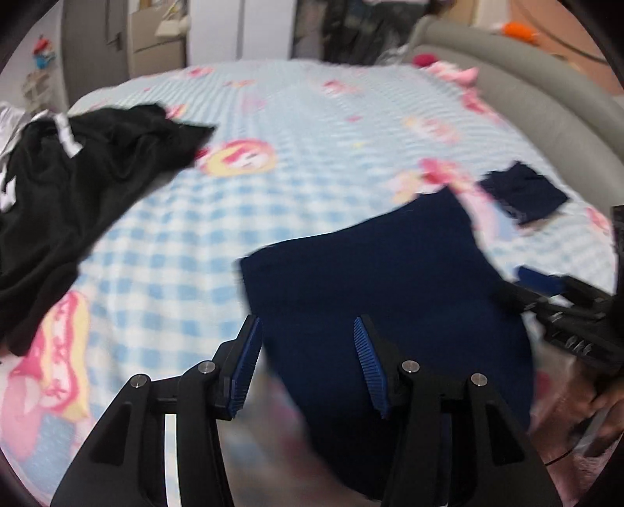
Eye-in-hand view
What's the camera's distance to the spot at pixel (249, 360)? Report lengths in inches. Tell me briefly. -> 3.6 inches from the camera.
How much distance separates the camera from the spot at pixel (277, 343)? Report lengths in inches. Tell me briefly. -> 5.6 inches from the camera.
Tell me the distance from the camera to the spot at pixel (252, 201). Report lengths in inches. Answer in a sentence. -> The depth is 8.7 inches.
Camera-to-spot at pixel (256, 194) range? Report lengths in inches. Tell me briefly. -> 8.9 inches or so.
how far between the spot at pixel (284, 122) and the spot at pixel (256, 194)
Report lengths in inches. Tell me briefly. -> About 10.1 inches.
